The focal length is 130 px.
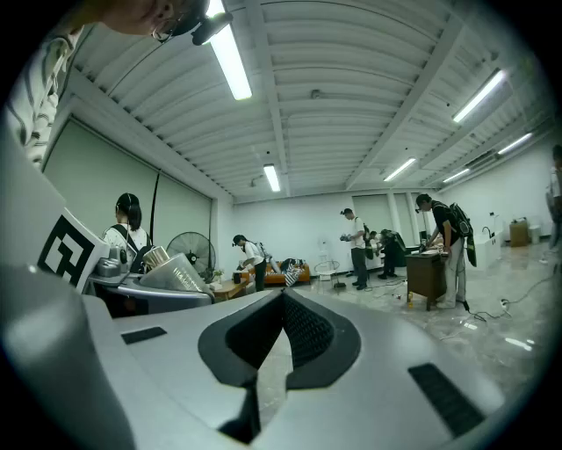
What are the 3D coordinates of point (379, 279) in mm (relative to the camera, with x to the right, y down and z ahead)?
(2310, 1313, 2587)

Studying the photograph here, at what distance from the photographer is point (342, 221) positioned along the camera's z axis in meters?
3.83

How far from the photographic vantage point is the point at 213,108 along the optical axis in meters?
1.22

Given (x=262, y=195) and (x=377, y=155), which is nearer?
(x=377, y=155)

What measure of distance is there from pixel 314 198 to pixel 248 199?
6.876 ft

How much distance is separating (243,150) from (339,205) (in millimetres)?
3134

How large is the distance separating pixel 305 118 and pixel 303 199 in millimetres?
2625

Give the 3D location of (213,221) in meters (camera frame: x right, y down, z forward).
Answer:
(-1.785, -0.088, 3.249)

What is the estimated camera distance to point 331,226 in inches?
150.95

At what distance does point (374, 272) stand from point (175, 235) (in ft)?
16.46

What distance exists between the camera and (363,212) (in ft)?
12.88

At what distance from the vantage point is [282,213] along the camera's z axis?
4038mm

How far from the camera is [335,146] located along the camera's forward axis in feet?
7.08

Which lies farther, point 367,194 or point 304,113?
point 367,194

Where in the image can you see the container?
[175, 274]

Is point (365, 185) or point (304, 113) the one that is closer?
point (304, 113)

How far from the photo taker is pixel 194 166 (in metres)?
2.30

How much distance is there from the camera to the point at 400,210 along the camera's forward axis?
3794 mm
